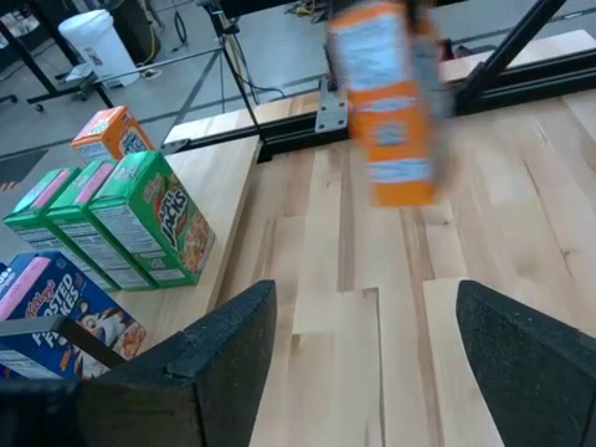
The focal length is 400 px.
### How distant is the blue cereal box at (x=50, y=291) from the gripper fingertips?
approx 289 mm

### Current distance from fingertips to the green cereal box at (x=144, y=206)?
It's 303 mm.

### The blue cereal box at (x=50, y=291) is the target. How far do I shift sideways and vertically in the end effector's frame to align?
You'd move 219 mm left and 90 mm down.

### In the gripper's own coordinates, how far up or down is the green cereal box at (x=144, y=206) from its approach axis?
It's 48 mm down.

